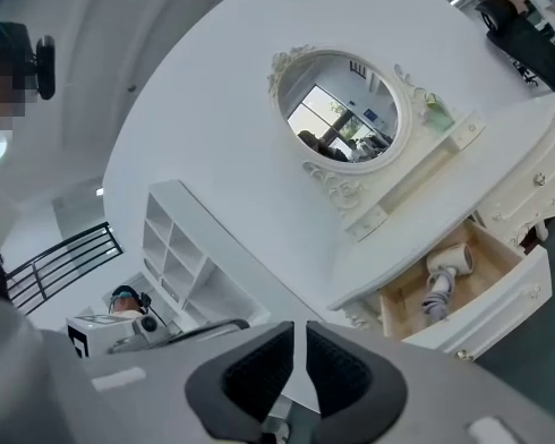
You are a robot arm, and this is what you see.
> Compute the depth of the spot at pixel (426, 256) in camera coordinates.
~0.350 m
> Is the spot at pixel (406, 329) out past 0.7 m from the camera? Yes or no?
No
> Could you estimate how far the hair dryer at (443, 275) is from the camera?
~0.243 m
> i need the depth for the spot at pixel (228, 108)
~0.879 m
